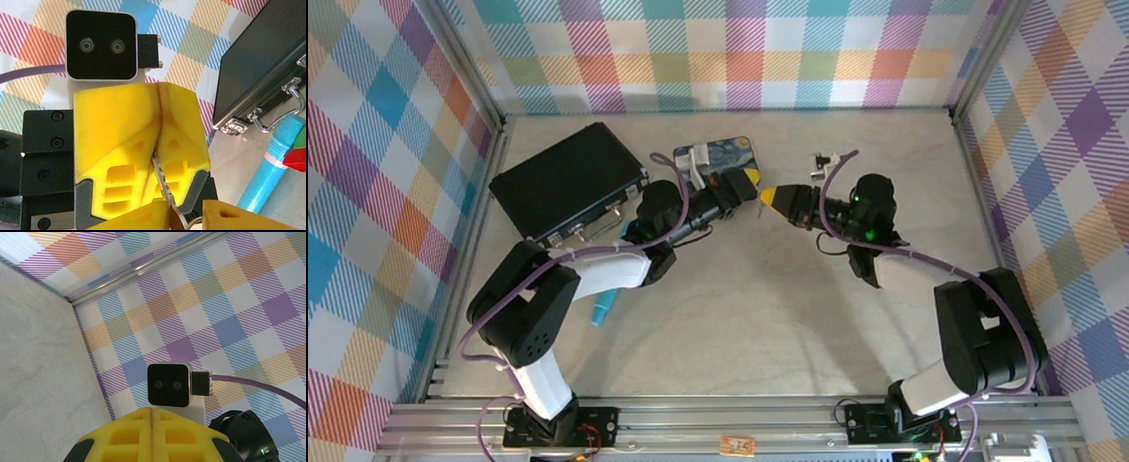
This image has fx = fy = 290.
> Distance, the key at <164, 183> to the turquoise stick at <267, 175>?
~33.7 centimeters
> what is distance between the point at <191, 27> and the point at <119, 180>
Roughly 70.8 centimeters.
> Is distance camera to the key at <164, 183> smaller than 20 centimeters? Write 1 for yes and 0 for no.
1
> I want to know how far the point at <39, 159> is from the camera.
That's 15.5 centimeters.
